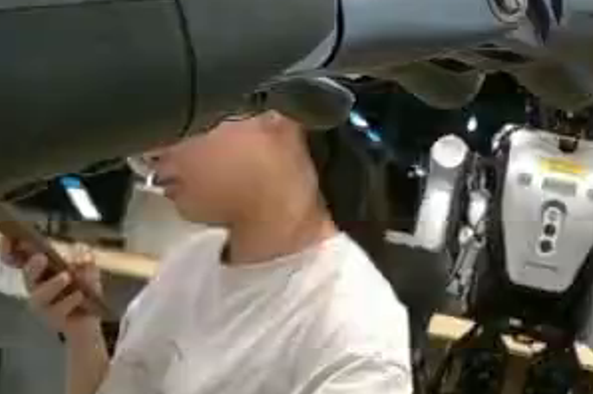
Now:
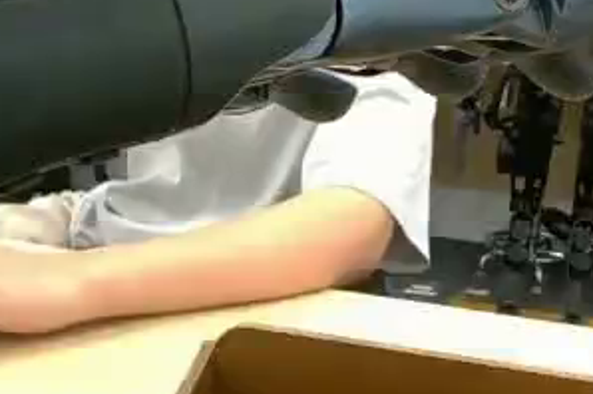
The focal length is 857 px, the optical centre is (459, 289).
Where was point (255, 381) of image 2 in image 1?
out of view
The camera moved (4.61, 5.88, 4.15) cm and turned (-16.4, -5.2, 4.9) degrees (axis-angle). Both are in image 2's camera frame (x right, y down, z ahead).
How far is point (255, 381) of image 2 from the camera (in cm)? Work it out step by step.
Same point in image 1: out of view, so can't triangulate
Depth ~ 18.6 cm
